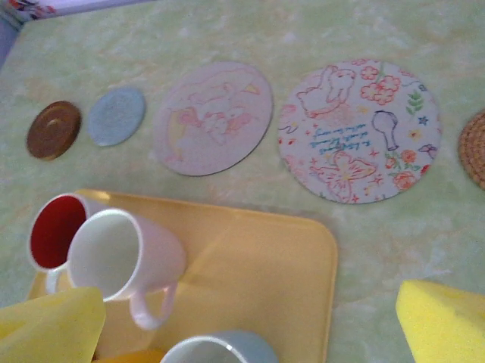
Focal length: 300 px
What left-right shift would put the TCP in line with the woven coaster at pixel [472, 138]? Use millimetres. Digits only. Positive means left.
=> -222
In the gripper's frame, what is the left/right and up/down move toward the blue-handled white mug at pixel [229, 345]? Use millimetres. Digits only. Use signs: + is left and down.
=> (12, 114)
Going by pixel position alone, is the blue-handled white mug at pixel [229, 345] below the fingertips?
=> yes
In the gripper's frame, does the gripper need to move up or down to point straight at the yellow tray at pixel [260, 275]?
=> down
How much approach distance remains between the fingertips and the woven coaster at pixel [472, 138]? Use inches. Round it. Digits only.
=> 8
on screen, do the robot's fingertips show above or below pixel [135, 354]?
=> above
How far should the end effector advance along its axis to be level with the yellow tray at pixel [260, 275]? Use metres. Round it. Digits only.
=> 0.17
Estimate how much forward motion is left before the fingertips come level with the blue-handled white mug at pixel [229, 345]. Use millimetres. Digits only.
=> 66
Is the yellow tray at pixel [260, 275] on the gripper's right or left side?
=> right
